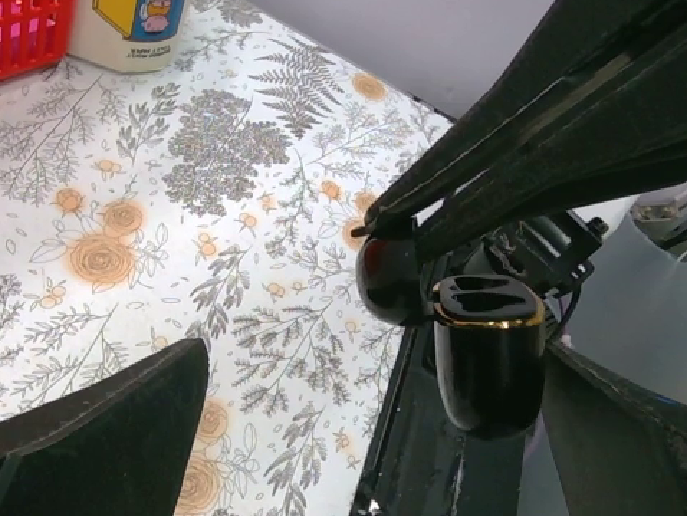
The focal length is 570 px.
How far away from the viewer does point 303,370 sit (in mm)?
427

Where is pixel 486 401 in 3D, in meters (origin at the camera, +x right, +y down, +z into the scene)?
(0.029, 0.029, 0.112)

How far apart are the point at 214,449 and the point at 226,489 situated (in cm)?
2.7

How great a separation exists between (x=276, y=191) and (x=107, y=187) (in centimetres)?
13.9

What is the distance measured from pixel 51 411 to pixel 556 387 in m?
0.11

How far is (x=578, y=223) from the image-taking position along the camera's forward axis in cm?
39.8

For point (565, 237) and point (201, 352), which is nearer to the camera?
point (201, 352)

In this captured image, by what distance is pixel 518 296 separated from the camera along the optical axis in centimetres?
11.9

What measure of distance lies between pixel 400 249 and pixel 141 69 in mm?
484

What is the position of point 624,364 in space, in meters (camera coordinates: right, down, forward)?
(0.292, 0.110, 0.562)

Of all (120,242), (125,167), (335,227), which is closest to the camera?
(120,242)

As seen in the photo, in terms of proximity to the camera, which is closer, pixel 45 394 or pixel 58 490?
pixel 58 490

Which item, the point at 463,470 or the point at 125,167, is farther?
the point at 125,167

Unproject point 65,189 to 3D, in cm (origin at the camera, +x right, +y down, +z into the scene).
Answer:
(-20.9, -5.2, 43.9)

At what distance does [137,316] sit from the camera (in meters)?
0.40

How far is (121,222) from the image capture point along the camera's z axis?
441 mm

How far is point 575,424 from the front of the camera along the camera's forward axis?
0.382 feet

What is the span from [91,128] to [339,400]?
30.0 centimetres

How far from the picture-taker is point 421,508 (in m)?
0.40

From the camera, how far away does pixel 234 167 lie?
0.51 metres

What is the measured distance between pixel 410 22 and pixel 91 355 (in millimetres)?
496

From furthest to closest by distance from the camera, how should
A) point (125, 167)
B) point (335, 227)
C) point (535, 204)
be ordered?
point (335, 227) > point (125, 167) > point (535, 204)

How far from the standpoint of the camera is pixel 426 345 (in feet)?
1.58
